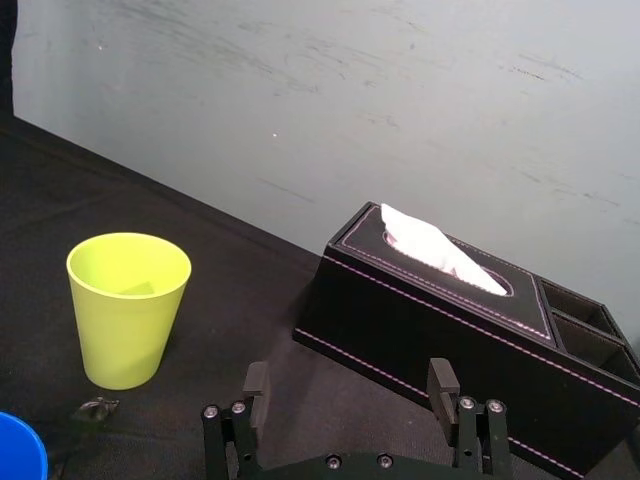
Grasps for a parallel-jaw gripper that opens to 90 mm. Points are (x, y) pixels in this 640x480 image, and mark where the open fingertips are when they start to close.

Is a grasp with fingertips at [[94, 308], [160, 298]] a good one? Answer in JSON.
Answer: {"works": false, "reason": "too_narrow"}

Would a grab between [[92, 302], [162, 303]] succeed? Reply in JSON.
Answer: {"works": false, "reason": "too_narrow"}

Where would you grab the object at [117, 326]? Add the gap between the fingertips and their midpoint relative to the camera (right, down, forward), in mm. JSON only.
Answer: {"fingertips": [[44, 301], [201, 304]], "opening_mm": 85, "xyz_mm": [-116, 34, 234]}

